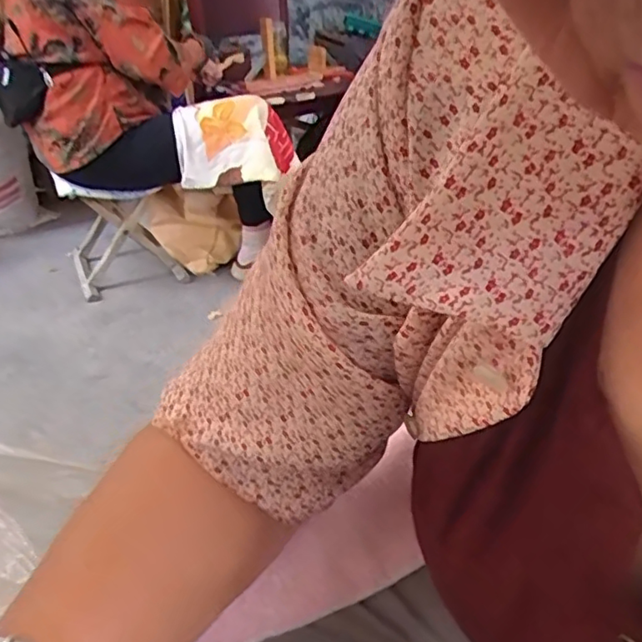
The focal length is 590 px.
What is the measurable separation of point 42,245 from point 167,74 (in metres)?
0.808

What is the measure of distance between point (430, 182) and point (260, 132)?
52.43 inches

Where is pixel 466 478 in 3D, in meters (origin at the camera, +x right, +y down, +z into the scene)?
(0.058, 0.063, 0.236)

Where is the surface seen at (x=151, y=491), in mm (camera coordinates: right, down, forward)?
(-79, 79, 276)

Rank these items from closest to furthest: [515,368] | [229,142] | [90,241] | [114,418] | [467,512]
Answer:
1. [515,368]
2. [467,512]
3. [114,418]
4. [229,142]
5. [90,241]

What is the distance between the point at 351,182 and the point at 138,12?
4.877ft

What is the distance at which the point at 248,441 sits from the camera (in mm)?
282

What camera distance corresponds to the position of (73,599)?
9.06 inches

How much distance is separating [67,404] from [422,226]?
1.177m

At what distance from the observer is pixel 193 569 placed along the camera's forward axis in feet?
0.878

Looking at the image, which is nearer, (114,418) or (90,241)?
(114,418)

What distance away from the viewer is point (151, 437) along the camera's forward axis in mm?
307

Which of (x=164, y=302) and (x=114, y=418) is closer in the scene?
(x=114, y=418)

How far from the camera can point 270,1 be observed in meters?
2.220

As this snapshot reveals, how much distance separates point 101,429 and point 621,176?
1155 mm

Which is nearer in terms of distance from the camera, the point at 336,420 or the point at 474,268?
the point at 474,268

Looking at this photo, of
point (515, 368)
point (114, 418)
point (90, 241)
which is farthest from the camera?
point (90, 241)

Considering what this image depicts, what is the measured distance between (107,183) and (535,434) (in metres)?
1.412

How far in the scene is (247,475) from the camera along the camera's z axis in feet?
0.971

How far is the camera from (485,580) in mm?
237

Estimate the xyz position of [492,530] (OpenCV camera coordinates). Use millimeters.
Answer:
(66, 81, 229)

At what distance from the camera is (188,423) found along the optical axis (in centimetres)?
29.3

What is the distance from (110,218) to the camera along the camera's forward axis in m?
1.800
